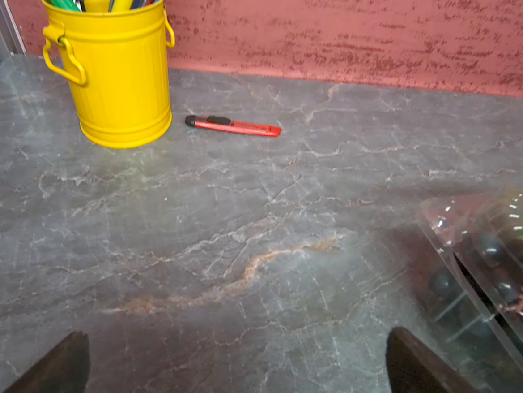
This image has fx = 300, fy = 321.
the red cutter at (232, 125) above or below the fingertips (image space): Above.
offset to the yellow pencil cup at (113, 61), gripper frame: 10 centimetres left, then 5 centimetres up, then 19 centimetres forward.
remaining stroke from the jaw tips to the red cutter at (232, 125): 25 centimetres.
